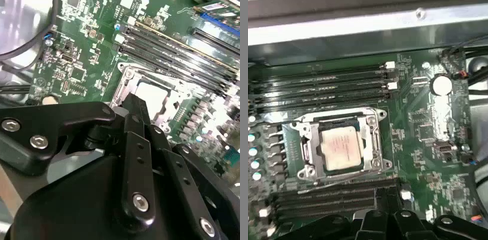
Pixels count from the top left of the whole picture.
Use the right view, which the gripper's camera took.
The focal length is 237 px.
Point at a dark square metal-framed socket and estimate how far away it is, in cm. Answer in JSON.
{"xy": [338, 146], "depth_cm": 24.8}
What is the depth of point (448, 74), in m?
0.25
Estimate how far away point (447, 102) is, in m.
0.26
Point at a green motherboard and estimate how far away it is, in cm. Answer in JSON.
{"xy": [421, 133], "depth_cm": 26.1}
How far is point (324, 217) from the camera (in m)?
0.11
